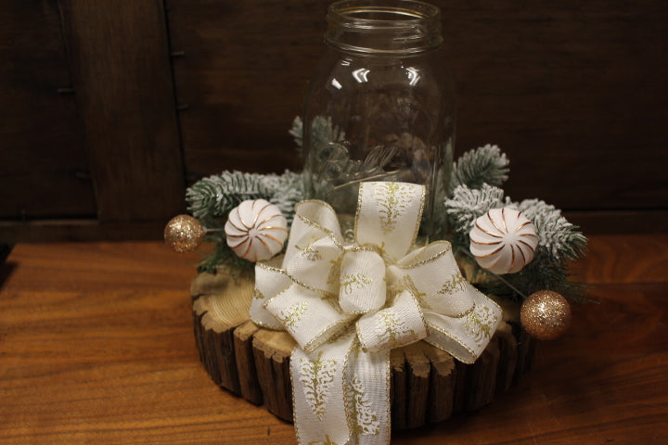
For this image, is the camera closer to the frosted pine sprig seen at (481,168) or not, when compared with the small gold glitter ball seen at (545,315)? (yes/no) No.
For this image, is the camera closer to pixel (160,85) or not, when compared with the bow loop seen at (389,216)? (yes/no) No.
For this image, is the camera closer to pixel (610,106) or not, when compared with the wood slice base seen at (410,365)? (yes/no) No.
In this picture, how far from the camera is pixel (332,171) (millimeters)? I'd estimate 650 millimeters.
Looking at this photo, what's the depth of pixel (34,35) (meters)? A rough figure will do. Roughly 0.73 meters from the viewpoint.
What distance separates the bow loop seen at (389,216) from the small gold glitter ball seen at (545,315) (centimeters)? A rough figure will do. The distance is about 11 centimeters.
